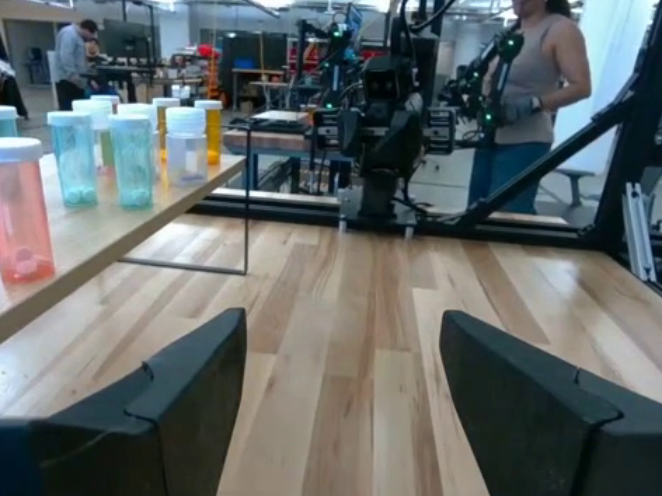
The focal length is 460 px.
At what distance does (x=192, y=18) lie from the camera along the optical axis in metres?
4.131

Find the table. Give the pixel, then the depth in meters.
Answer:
(91, 243), 0.249 meters

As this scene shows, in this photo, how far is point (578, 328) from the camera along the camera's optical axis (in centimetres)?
49.4

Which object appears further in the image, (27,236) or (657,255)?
(657,255)

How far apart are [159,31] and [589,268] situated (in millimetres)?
4484

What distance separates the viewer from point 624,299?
571mm

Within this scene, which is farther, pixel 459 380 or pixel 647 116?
pixel 647 116

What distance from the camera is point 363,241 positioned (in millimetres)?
707

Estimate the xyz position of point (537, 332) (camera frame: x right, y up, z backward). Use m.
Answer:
(0.215, -0.088, -0.479)

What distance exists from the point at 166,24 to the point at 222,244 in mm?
4277

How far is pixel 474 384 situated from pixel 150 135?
296 millimetres

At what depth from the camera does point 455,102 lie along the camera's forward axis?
609 millimetres

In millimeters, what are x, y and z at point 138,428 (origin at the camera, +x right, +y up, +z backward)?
(-24, -22, -54)

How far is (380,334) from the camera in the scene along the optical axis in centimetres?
45.6

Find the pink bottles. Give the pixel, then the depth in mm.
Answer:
[11,208], 196 mm

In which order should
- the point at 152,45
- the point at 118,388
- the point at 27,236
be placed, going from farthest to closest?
the point at 152,45, the point at 27,236, the point at 118,388

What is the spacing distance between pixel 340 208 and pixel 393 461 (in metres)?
0.522

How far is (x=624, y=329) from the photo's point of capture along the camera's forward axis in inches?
19.61

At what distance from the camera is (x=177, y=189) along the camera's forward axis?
1.194ft
